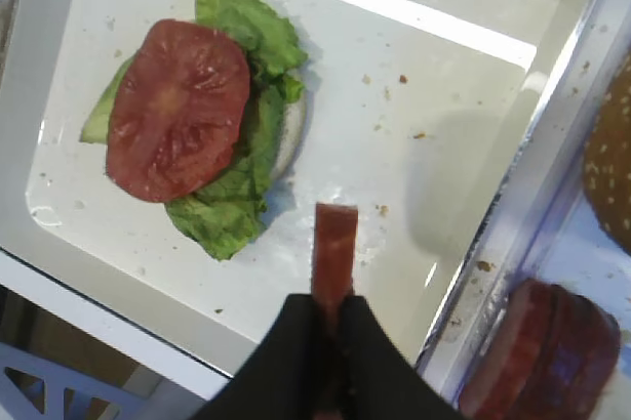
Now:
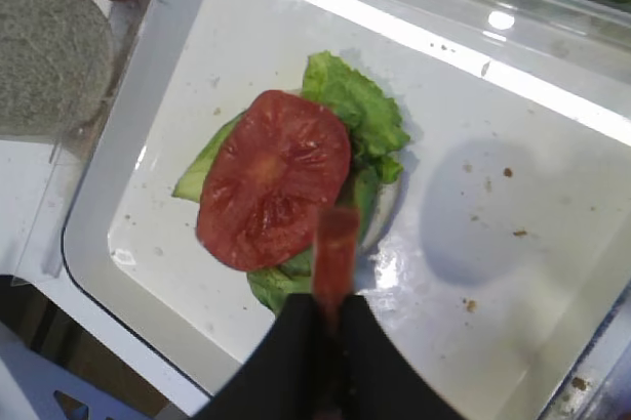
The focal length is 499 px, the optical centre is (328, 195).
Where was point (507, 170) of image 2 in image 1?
[402, 77]
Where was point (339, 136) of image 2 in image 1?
[236, 59]
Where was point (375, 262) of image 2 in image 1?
[292, 184]
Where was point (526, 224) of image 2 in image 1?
[424, 127]
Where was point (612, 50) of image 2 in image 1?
out of view
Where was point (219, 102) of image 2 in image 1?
[117, 44]
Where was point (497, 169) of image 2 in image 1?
[393, 78]
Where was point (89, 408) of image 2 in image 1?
[45, 381]
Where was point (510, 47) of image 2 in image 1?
out of view
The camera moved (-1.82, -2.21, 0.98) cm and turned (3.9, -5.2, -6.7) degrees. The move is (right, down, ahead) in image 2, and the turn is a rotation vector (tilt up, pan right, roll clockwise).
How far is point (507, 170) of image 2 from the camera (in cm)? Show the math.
Match in image 1: (402, 77)
Lens distortion: small
With the camera's turn undone = (402, 77) rotated by (-3.9, 5.2, 6.7) degrees = (459, 123)
Disparity in x = 459 - 507 = -48 px
Pixels from centre = 459 - 328 = 131 px
Depth = (focal length * move right - pixels from centre * move ahead) / disparity = (499 * (-1.82) - 131 * 0.98) / (-48) = (-908.18 - 128.38) / (-48) = -1036.56 / (-48) = 21.6 cm
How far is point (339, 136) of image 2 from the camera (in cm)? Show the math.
Match in image 1: (236, 59)
Lens distortion: small
With the camera's turn undone = (236, 59) rotated by (-3.9, 5.2, 6.7) degrees = (297, 89)
Disparity in y = 89 - 136 = -47 px
Pixels from centre = 89 - 195 = -106 px
Depth = (focal length * move down - pixels from centre * move ahead) / disparity = (499 * (-2.21) - (-106) * 0.98) / (-47) = (-1102.79 - (-103.88)) / (-47) = -998.91 / (-47) = 21.3 cm
